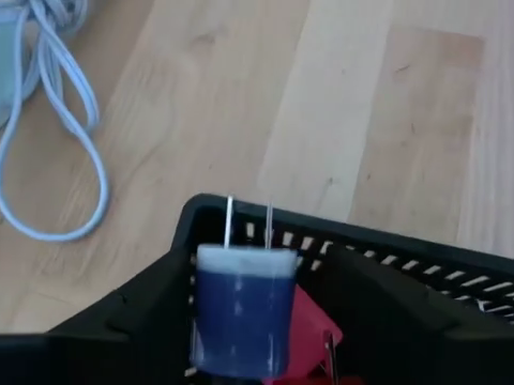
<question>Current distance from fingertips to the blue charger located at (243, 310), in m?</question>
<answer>roughly 0.022 m</answer>
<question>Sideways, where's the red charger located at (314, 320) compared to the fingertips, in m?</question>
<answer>right 0.021 m</answer>
